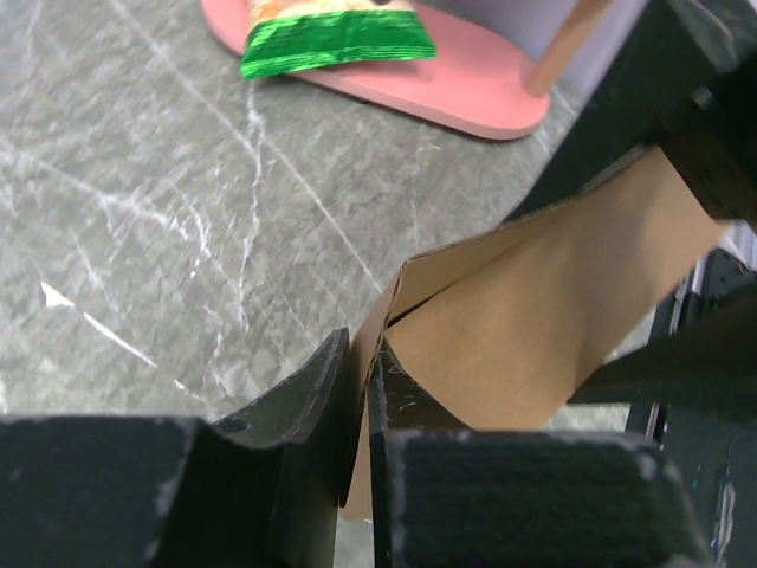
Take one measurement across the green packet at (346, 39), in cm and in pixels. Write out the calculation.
Real span ≈ 16.9 cm
Edge pixels: (247, 39), (431, 39)
Span in pixels = 431 - 247 = 184 px
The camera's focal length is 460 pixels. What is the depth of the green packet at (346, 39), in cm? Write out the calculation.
Distance from the camera = focal length × real span / span in pixels = 460 × 16.9 / 184 = 42.2 cm
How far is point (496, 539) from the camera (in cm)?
2.9
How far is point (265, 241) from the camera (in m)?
0.378
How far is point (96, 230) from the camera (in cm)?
34.3
